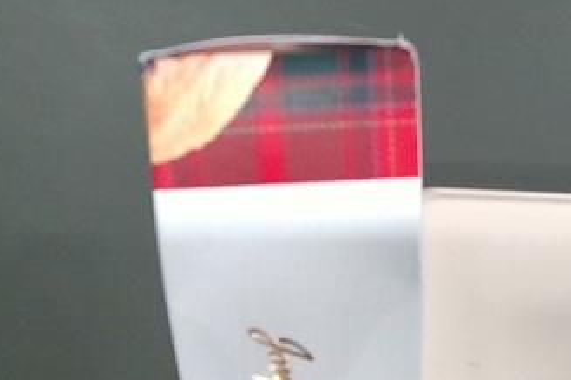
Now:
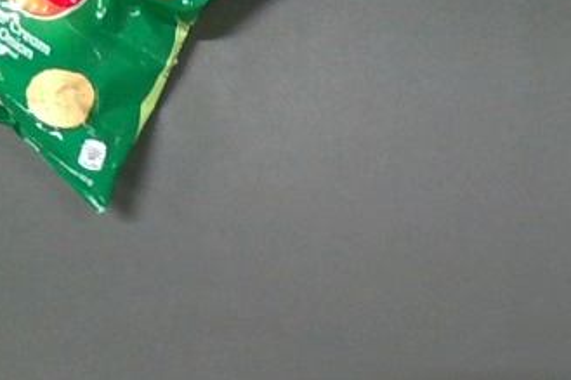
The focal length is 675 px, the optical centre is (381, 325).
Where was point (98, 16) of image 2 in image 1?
out of view
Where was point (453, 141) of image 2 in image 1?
out of view
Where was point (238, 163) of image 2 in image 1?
out of view
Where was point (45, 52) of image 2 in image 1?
out of view
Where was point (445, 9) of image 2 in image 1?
out of view
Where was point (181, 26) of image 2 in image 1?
out of view
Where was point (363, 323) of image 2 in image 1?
out of view
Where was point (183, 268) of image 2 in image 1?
out of view
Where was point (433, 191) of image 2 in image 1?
out of view
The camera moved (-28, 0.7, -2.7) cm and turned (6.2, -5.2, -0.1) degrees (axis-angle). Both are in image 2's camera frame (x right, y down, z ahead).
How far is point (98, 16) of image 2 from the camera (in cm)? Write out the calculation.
In image 1: out of view, so can't triangulate
Estimated depth ≈ 41.9 cm
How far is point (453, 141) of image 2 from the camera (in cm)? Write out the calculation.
In image 1: out of view, so can't triangulate
Estimated depth ≈ 49.4 cm
